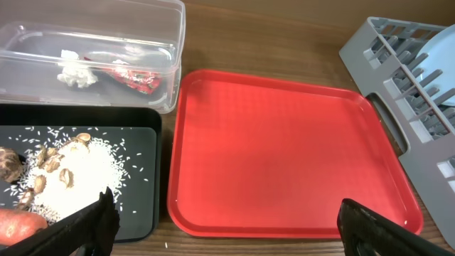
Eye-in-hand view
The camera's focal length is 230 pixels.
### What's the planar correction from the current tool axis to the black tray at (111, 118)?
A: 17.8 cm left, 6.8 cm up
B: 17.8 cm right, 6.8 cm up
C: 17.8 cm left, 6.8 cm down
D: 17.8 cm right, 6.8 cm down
C

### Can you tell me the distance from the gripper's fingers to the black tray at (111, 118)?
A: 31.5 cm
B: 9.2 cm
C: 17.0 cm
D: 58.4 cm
A

